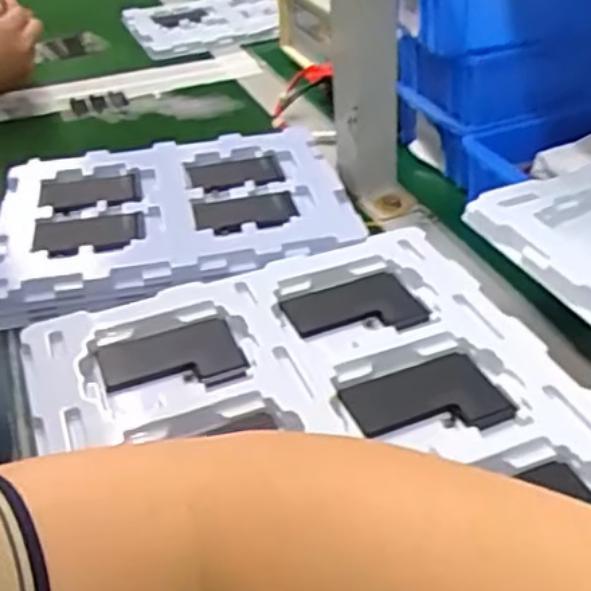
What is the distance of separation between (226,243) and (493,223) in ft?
0.646

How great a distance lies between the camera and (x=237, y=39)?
1009 mm

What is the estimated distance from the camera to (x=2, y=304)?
54.3cm

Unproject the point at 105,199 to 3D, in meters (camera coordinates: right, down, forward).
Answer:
(-0.155, -0.079, 0.644)

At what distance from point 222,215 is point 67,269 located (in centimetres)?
12.5

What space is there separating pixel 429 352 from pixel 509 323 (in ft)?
0.179

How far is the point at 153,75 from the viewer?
37.34 inches

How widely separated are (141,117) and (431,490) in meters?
0.718

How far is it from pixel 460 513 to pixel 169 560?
0.263 ft

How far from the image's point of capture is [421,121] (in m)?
0.701

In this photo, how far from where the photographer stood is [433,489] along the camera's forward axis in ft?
0.746

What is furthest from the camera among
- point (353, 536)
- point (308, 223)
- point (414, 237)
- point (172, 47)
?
point (172, 47)

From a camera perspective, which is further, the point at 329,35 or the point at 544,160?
the point at 329,35

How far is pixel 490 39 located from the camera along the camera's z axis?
1.973 ft

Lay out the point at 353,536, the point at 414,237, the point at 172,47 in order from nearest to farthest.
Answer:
the point at 353,536 < the point at 414,237 < the point at 172,47

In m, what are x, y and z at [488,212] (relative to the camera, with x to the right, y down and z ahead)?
(0.124, -0.053, 0.506)

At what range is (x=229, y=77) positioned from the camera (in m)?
0.971

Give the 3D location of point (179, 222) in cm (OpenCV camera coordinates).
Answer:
(-9.1, -5.7, 61.7)

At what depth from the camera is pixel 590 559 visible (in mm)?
206

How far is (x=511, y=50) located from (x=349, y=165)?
16.0 cm

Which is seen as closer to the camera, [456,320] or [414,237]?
[456,320]

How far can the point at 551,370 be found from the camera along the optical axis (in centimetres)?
43.6

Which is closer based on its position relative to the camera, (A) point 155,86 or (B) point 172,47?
(A) point 155,86
